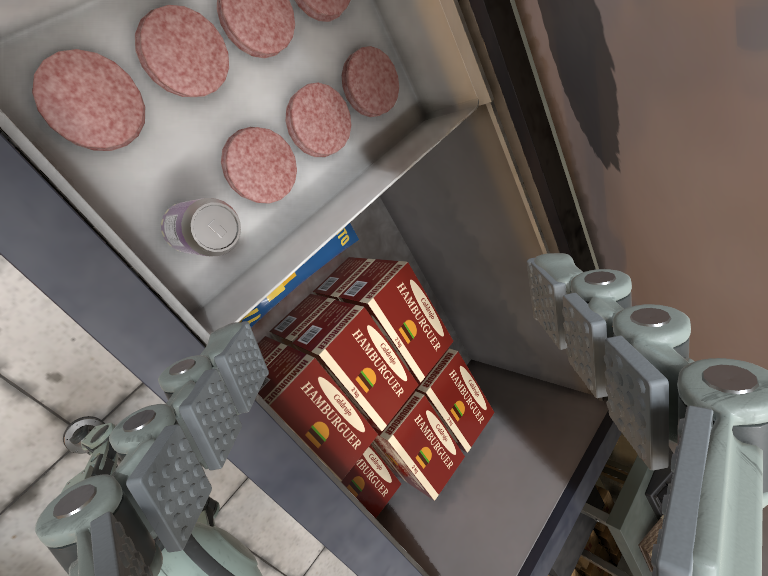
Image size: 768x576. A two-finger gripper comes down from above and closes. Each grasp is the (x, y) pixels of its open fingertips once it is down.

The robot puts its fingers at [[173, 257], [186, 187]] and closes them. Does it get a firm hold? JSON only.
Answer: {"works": false, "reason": "slips"}

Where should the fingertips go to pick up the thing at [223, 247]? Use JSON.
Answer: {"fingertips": [[202, 189], [208, 264]]}

